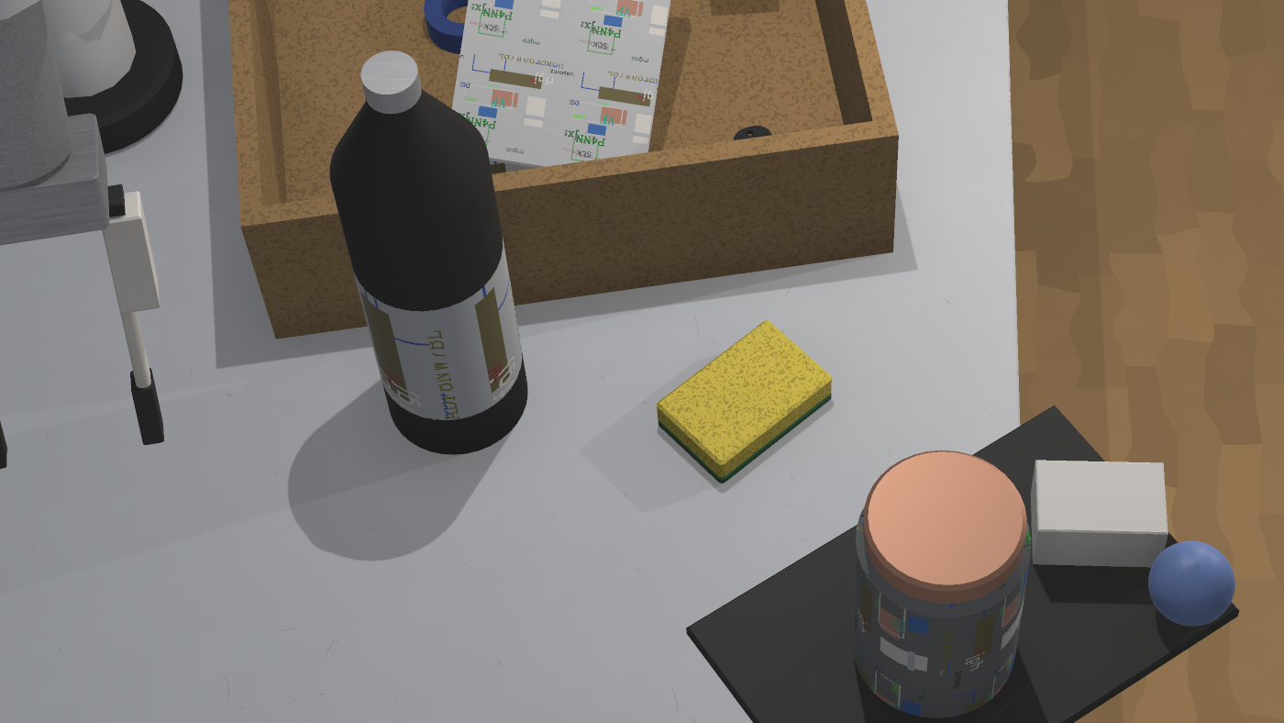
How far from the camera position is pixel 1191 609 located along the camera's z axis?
1160mm

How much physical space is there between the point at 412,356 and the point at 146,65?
364mm

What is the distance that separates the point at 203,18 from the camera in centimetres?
176.2

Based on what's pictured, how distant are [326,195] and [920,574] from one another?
0.709 meters

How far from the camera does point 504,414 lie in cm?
153.9

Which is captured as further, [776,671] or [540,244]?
[540,244]

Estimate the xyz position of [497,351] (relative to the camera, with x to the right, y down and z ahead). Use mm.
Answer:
(-85, -6, 1486)

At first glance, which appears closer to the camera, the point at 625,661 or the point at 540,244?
the point at 625,661

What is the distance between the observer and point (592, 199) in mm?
1530

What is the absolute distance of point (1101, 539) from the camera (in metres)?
1.185

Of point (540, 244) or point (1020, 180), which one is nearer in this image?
point (540, 244)

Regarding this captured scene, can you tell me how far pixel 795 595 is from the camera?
1.207m

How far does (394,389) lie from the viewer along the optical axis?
4.958 ft

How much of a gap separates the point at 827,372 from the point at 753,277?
0.336 ft

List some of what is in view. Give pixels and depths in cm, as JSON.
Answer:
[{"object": "sponge", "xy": [744, 401], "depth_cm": 153.1}, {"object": "ball", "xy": [1191, 583], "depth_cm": 115.7}]

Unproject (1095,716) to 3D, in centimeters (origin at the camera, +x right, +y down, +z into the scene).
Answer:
(41.6, 32.5, 230.3)

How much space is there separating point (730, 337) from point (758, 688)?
441 mm

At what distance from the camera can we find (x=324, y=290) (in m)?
1.570
